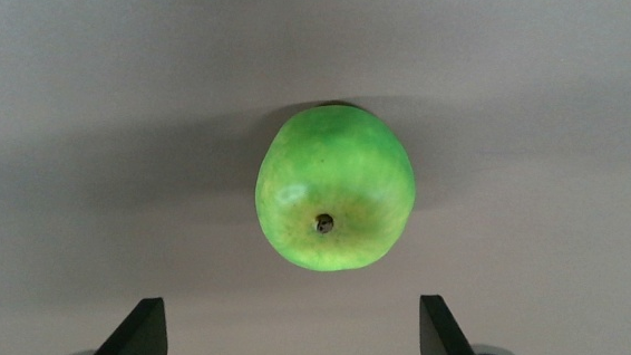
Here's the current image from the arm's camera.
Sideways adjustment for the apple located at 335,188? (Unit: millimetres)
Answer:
17 to the right
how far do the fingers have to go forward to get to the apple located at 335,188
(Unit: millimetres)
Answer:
32
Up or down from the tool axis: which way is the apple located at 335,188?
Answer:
up
